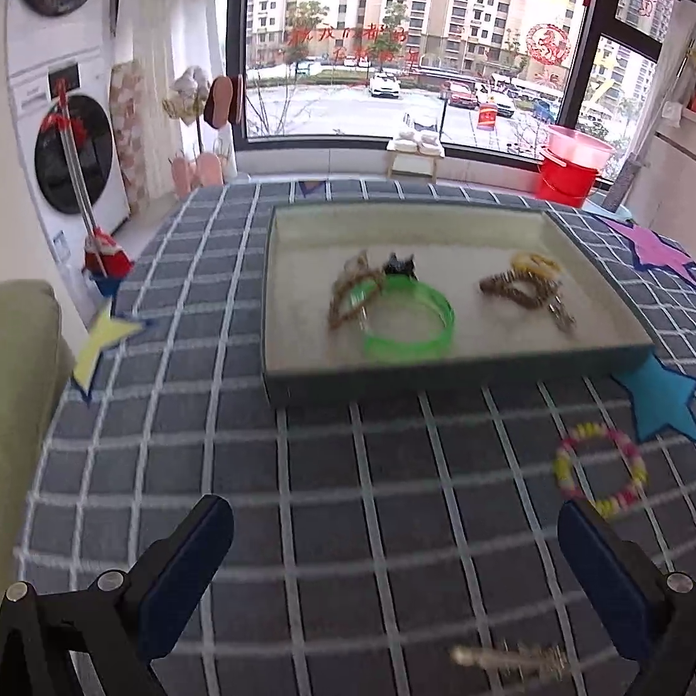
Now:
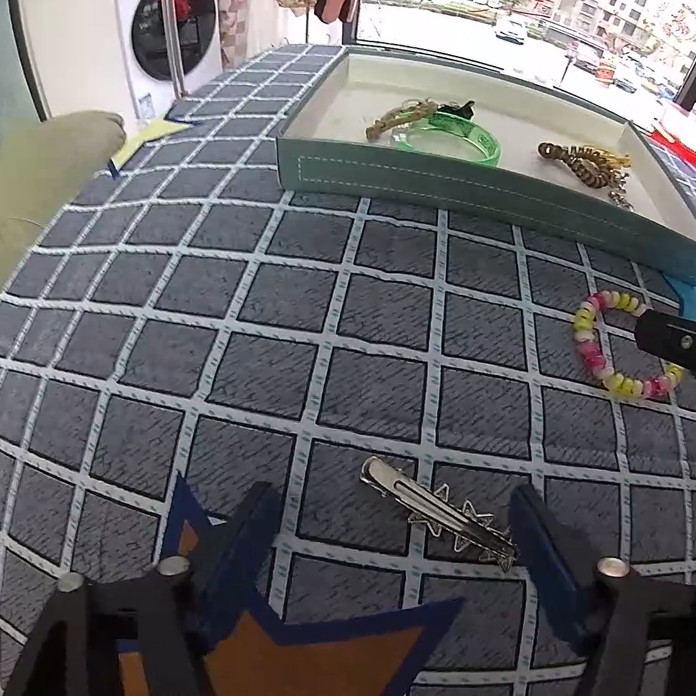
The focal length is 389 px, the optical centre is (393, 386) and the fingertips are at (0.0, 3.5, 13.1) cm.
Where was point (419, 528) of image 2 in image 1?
[493, 672]
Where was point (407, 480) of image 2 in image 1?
[480, 651]
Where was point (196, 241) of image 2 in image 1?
[217, 488]
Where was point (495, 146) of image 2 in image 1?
[448, 307]
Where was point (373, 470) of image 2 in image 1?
[458, 658]
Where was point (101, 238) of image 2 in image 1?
[110, 488]
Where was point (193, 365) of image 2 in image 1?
[278, 615]
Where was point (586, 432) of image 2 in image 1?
[586, 558]
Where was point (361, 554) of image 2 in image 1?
out of view
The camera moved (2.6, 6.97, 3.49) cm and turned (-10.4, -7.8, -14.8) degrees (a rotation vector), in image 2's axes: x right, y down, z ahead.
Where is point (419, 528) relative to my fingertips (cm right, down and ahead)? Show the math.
Same point in image 1: (493, 672)
Lens distortion: too large to triangulate
Depth ≈ 12.3 cm
Right of the camera ≈ 0.9 cm
Down from the camera ≈ 4.7 cm
From the fingertips = (right, down, depth) − fingertips = (0.9, 4.7, 12.3) − (0.0, 3.5, 13.1) = (0.9, 1.2, -0.8) cm
Would closing now pinch that exact spot? yes
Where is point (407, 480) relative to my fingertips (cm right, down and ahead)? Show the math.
Same point in image 1: (480, 651)
Lens distortion: too large to triangulate
Depth ≈ 12.3 cm
Right of the camera = (x − centre x) × depth / focal length = (407 − 393) × 12.3 / 389 = 0.4 cm
Down from the camera = (y − centre y) × depth / focal length = (480 − 386) × 12.3 / 389 = 3.0 cm
From the fingertips = (right, down, depth) − fingertips = (0.4, 3.0, 12.3) − (0.0, 3.5, 13.1) = (0.4, -0.5, -0.8) cm
Would closing now pinch that exact spot? yes
